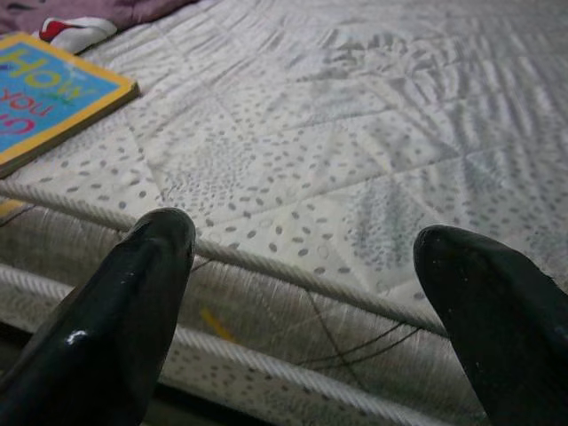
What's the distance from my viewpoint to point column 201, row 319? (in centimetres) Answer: I'd say 26.0 cm.
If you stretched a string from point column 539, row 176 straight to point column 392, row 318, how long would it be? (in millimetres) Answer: About 248 mm.
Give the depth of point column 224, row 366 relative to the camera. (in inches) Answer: Around 11.2 in.
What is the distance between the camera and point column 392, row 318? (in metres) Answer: Maybe 0.234 m.
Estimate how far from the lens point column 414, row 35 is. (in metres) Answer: That's 0.637 m.
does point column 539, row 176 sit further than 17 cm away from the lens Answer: Yes.
